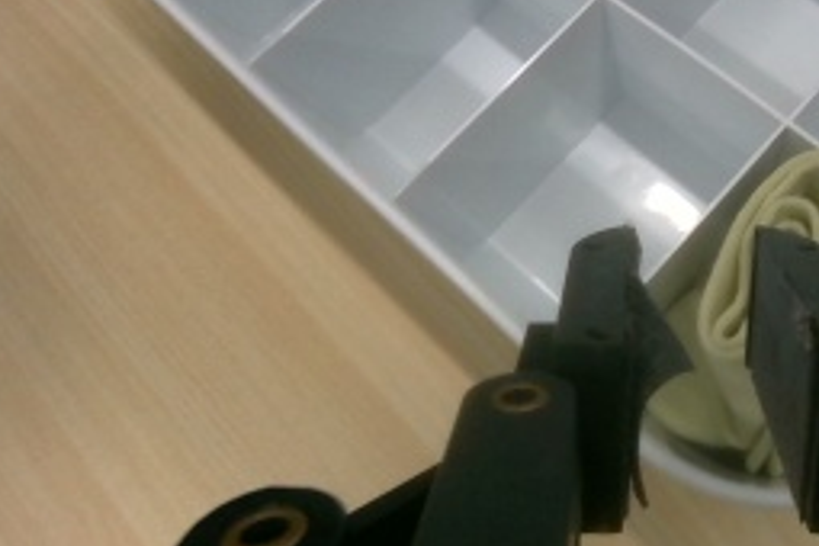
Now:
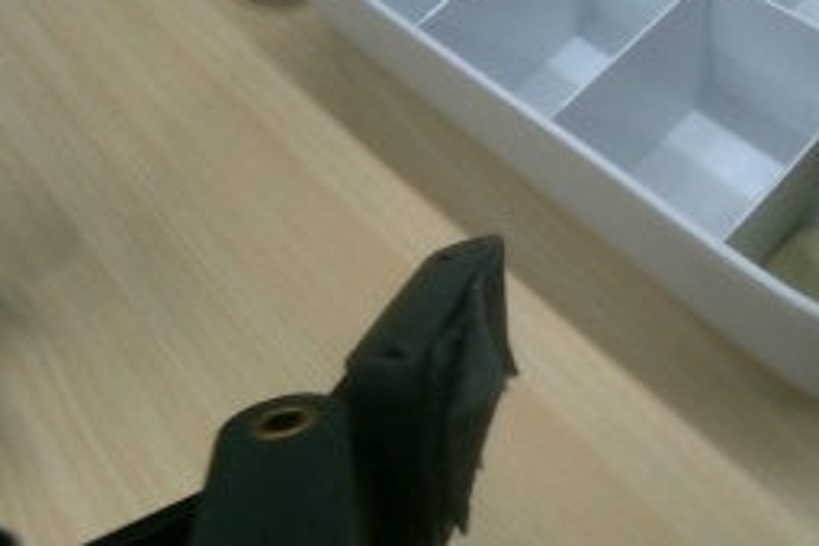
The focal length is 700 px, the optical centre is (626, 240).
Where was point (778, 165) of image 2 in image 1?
[687, 193]
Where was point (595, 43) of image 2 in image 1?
[498, 36]
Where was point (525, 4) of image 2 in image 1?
[407, 1]
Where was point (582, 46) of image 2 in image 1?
[483, 39]
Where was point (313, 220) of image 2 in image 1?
[187, 236]
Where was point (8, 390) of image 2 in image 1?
out of view
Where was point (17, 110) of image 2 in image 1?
out of view
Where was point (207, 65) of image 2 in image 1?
[62, 41]
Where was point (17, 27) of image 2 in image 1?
out of view
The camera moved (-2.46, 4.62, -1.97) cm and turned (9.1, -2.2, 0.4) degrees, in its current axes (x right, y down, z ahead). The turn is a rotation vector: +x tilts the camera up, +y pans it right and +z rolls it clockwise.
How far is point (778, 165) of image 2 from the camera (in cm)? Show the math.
Same point in image 1: (687, 193)
Lens distortion: small
Corrected for the turn = (687, 193) rotated by (-9.1, 2.2, -0.4) degrees = (714, 304)
Parallax in y = 304 - 165 = 139 px
Pixels from centre = 304 - 240 = 64 px
Depth = (focal length * move down - pixels from centre * move ahead) / parallax = (700 * 4.62 - 64 * (-1.97)) / 139 = (3234 - (-126.08)) / 139 = 3360.08 / 139 = 24.2 cm
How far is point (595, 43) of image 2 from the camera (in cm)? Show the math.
Same point in image 1: (498, 36)
Lens distortion: small
Corrected for the turn = (498, 36) rotated by (-9.1, 2.2, -0.4) degrees = (528, 154)
Parallax in y = 154 - 43 = 111 px
Pixels from centre = 154 - 240 = -86 px
Depth = (focal length * move down - pixels from centre * move ahead) / parallax = (700 * 4.62 - (-86) * (-1.97)) / 111 = (3234 - 169.42) / 111 = 3064.58 / 111 = 27.6 cm
